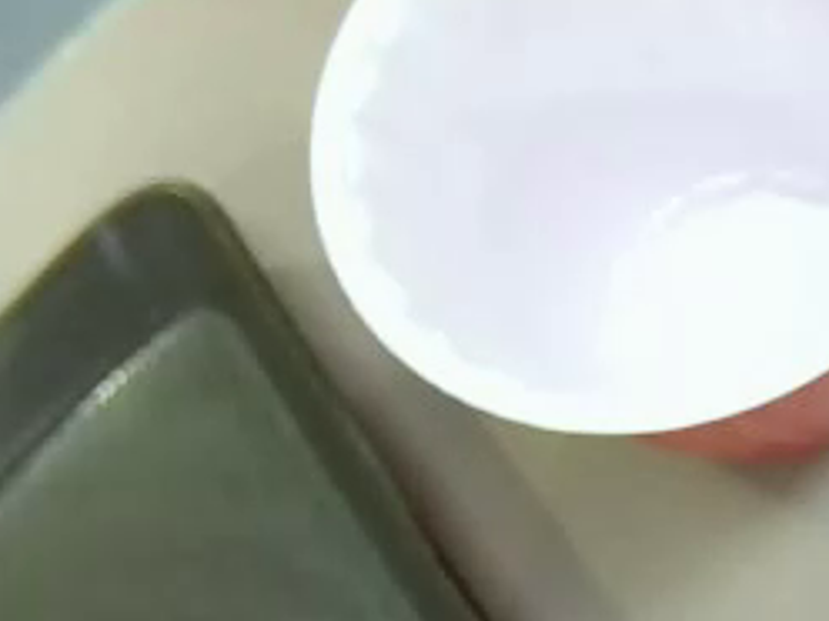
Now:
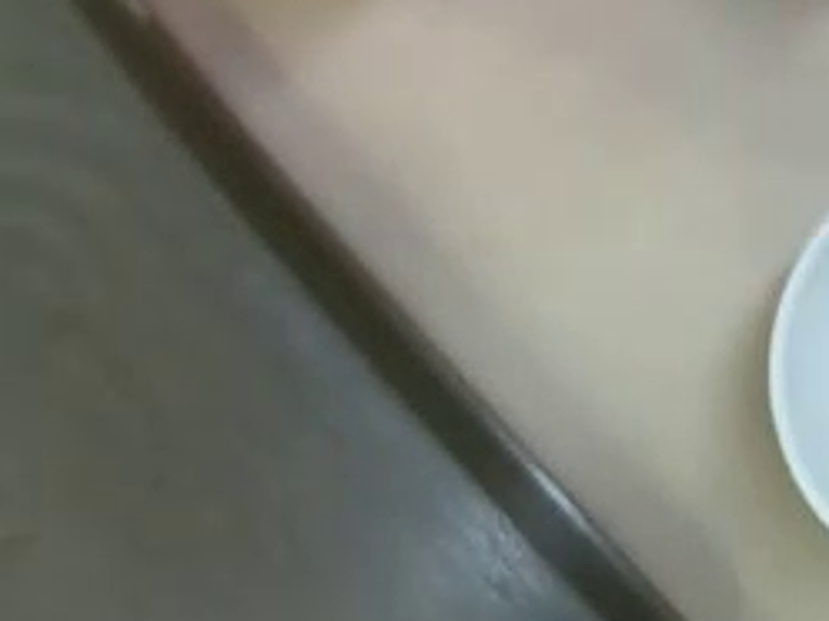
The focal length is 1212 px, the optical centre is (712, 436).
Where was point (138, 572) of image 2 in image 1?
out of view
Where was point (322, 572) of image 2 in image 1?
out of view
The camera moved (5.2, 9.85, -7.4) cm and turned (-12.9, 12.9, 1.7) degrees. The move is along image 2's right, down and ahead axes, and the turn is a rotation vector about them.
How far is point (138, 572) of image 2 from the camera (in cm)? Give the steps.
Match in image 1: out of view, so can't triangulate
Estimated depth ≈ 29.6 cm
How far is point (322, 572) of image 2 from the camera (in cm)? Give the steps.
Match in image 1: out of view, so can't triangulate
Estimated depth ≈ 30.4 cm
